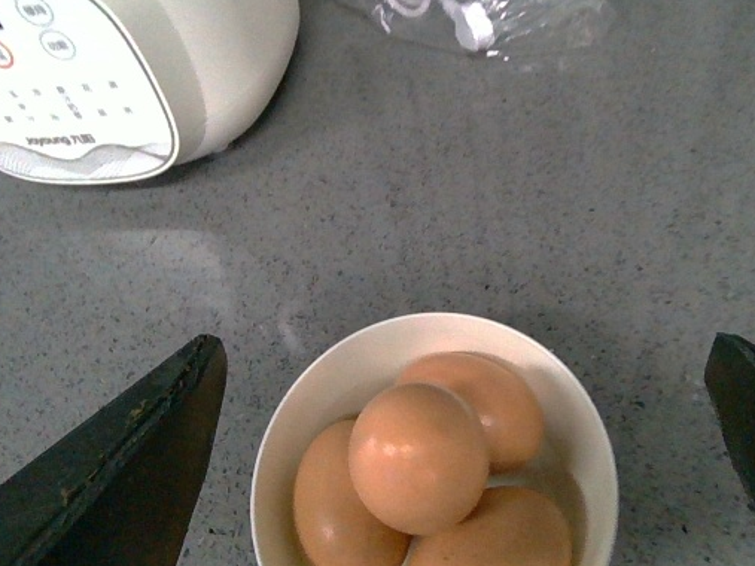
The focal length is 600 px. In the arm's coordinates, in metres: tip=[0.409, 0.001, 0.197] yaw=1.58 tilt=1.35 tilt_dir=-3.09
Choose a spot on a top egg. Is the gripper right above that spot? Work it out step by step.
Top egg: pixel (416, 455)
Going straight down, the gripper lands at: (501, 557)
Error right in the image ≈ -0.019 m
Error up in the image ≈ 0.015 m
Image right, in the arm's axes = (cos(yaw), sin(yaw)) = (cos(1.58), sin(1.58)) = (-0.009, 1.000)
Image up, in the arm's axes = (-sin(yaw), cos(yaw)) = (-1.000, -0.009)
Move = error right * image right + error up * image up = -0.019 * (-0.009, 1.000) + 0.015 * (-1.000, -0.009) = (-0.015, -0.019) m
Target = tip + move = (0.409, 0.001) + (-0.015, -0.019) = (0.394, -0.018) m
Length of the move = sqrt((-0.015)^2 + (-0.019)^2) = 0.024 m
Lined up (within 0.02 m)? 0.024 >= 0.02, so no
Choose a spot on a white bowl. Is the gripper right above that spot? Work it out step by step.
White bowl: pixel (319, 395)
Going straight down, the gripper lands at: (501, 557)
Error right in the image ≈ -0.060 m
Error up in the image ≈ 0.058 m
Image right, in the arm's axes = (cos(yaw), sin(yaw)) = (cos(1.58), sin(1.58)) = (-0.009, 1.000)
Image up, in the arm's axes = (-sin(yaw), cos(yaw)) = (-1.000, -0.009)
Move = error right * image right + error up * image up = -0.060 * (-0.009, 1.000) + 0.058 * (-1.000, -0.009) = (-0.057, -0.061) m
Target = tip + move = (0.409, 0.001) + (-0.057, -0.061) = (0.352, -0.060) m
Length of the move = sqrt((-0.057)^2 + (-0.061)^2) = 0.083 m
Lined up (within 0.02 m)? 0.083 >= 0.02, so no
